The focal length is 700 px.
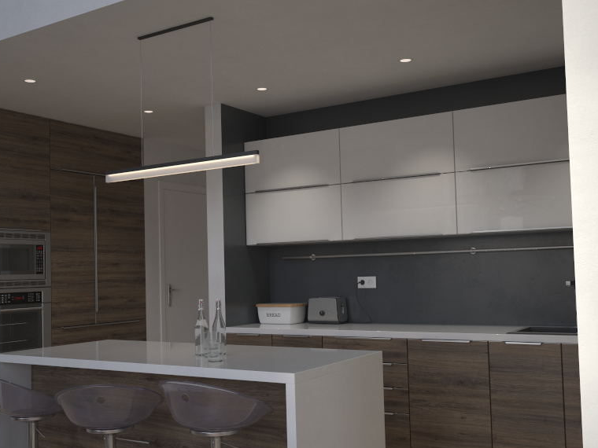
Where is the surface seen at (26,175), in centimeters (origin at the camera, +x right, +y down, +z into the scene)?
(-207, -37, 524)

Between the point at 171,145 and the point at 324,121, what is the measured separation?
76.0 inches

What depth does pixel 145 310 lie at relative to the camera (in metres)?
6.24

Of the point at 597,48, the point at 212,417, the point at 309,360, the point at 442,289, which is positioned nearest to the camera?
the point at 597,48

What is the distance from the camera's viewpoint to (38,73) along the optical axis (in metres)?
4.27

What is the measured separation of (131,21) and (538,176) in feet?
8.22

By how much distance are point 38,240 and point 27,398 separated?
2.35 metres

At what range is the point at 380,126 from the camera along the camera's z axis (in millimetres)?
4789

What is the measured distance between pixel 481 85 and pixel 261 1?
2.06 m

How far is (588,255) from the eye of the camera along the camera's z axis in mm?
2123

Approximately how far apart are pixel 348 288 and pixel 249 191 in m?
1.06

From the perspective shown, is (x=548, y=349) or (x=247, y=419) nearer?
(x=247, y=419)

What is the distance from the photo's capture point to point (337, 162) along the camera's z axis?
4.95 meters

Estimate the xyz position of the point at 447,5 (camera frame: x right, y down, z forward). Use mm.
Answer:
(712, -1053, 3403)

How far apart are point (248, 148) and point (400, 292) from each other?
1.58 meters

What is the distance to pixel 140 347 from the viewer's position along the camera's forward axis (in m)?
3.72

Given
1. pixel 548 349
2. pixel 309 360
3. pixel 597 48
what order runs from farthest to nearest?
pixel 548 349, pixel 309 360, pixel 597 48

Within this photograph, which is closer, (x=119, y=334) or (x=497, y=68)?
(x=497, y=68)

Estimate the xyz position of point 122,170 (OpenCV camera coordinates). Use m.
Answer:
(-0.94, -0.28, 3.71)

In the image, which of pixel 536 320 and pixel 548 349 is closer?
pixel 548 349

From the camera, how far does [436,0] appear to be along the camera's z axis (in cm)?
334

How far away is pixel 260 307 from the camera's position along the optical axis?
5.31 m

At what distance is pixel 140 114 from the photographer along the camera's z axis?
543cm
